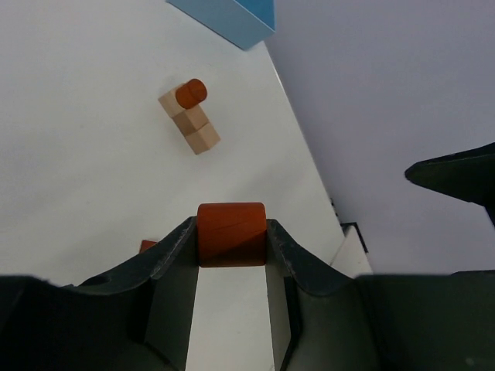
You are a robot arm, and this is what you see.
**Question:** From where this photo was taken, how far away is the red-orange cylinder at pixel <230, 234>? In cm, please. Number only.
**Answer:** 12.3

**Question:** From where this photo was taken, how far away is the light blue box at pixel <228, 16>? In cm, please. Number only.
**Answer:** 46.2

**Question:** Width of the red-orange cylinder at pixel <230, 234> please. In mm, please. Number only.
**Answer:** 28

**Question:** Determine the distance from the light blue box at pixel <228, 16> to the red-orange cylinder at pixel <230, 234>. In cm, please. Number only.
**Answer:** 44.4

